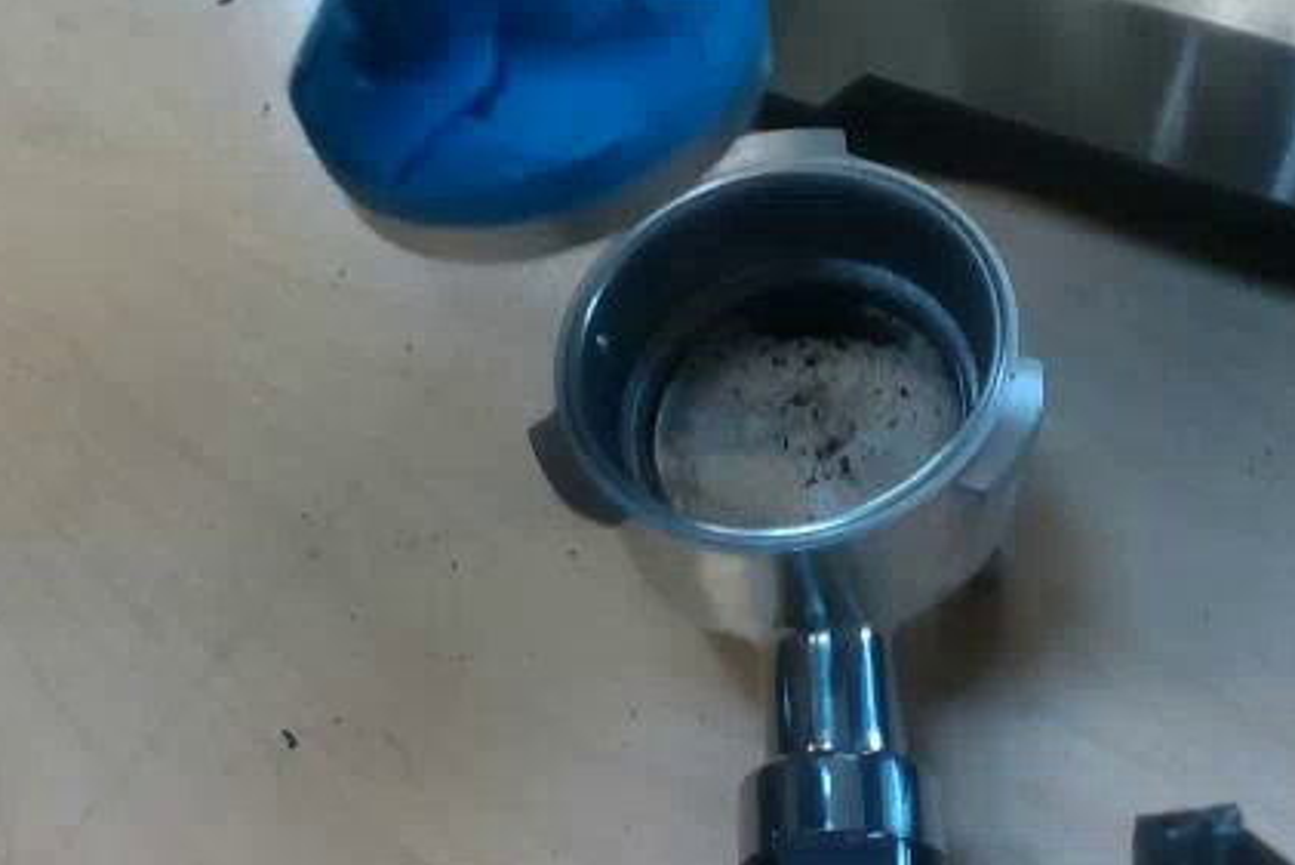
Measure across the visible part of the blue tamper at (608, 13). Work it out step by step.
True size ~ 4.7 cm
Opposite edges: (318, 13), (767, 13)
Size in the image = 767 - 318 = 449 px
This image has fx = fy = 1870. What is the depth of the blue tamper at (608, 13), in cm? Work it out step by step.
Depth = focal length * true size / size in the image = 1870 * 4.7 / 449 = 19.6 cm
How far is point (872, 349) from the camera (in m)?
0.258
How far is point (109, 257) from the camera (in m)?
0.370
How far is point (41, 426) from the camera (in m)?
0.346
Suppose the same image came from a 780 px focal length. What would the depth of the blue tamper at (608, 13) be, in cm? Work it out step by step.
Depth = focal length * true size / size in the image = 780 * 4.7 / 449 = 8.2 cm
